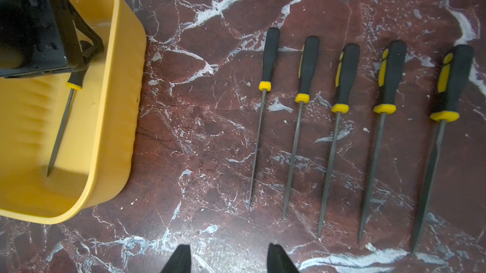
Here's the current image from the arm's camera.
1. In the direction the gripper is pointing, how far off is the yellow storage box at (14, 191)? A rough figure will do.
11 centimetres.
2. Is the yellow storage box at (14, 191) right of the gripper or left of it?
My answer: left.
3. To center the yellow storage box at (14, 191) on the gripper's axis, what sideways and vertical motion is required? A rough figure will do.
Go 25 centimetres to the left and 6 centimetres down.
